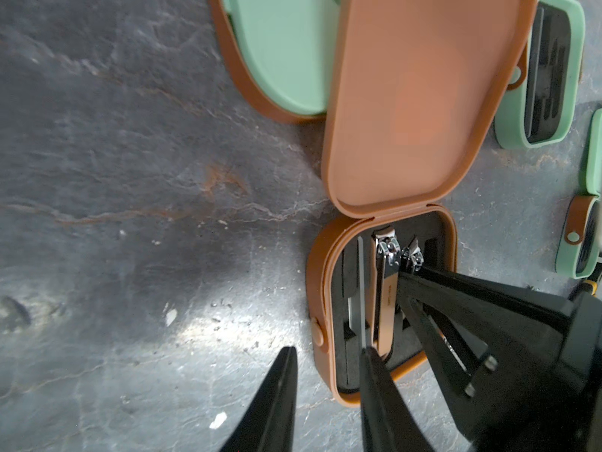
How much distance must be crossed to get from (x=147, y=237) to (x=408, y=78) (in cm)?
12.3

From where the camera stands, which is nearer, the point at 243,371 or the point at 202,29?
the point at 202,29

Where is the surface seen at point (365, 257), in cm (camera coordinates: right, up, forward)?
(3.6, -1.6, 13.6)

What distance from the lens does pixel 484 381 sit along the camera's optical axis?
108 mm

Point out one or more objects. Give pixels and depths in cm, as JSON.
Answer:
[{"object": "mint case", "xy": [283, 59], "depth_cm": 8.6}]

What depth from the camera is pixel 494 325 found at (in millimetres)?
104

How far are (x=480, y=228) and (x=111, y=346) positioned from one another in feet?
0.85

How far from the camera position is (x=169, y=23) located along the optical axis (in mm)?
94

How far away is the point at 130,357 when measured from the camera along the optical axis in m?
0.11

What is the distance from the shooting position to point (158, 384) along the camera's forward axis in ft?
0.38

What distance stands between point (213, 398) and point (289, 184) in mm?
104

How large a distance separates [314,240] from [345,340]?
0.06m

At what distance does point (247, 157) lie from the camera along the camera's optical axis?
0.11 m

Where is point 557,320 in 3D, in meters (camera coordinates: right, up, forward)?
(0.118, -0.041, 0.105)

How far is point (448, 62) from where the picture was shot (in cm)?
10.7

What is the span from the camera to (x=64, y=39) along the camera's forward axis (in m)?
0.09

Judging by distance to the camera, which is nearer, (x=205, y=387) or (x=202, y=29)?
(x=202, y=29)
